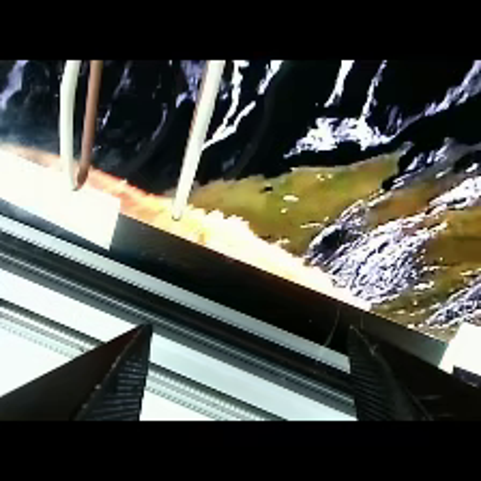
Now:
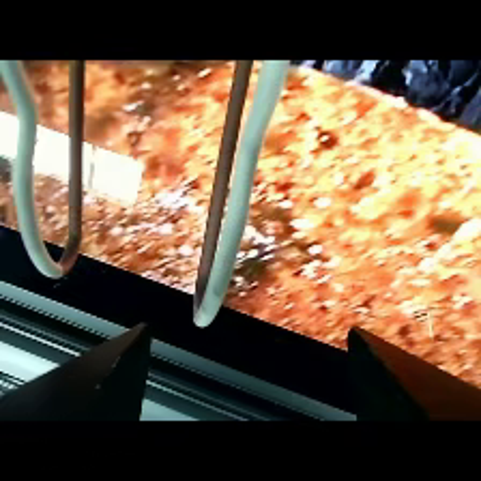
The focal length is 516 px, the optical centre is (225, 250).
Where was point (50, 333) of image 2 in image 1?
[46, 264]
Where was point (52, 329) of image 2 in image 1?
[48, 260]
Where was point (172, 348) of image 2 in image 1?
[145, 276]
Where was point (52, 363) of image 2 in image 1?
[45, 289]
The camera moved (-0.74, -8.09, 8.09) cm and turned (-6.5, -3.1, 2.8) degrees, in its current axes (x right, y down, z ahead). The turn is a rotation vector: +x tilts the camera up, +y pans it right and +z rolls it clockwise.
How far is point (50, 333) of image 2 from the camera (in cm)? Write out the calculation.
Match in image 1: (46, 264)
Lens distortion: small
Without the rotation = (46, 264) rotated by (6.5, 3.1, -2.8) degrees = (76, 214)
Disparity in y = 214 - 333 = -119 px
Pixels from centre = 214 - 250 = -36 px
Depth = (focal length * move down - pixels from centre * move ahead) / disparity = (516 * (-8.09) - (-36) * 8.09) / (-119) = (-4174.44 - (-291.24)) / (-119) = -3883.2 / (-119) = 32.6 cm
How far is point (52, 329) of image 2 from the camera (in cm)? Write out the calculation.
Match in image 1: (48, 260)
Lens distortion: small
Without the rotation = (48, 260) rotated by (6.5, 3.1, -2.8) degrees = (77, 210)
Disparity in y = 210 - 329 = -119 px
Pixels from centre = 210 - 250 = -40 px
Depth = (focal length * move down - pixels from centre * move ahead) / disparity = (516 * (-8.09) - (-40) * 8.09) / (-119) = (-4174.44 - (-323.6)) / (-119) = -3850.84 / (-119) = 32.4 cm
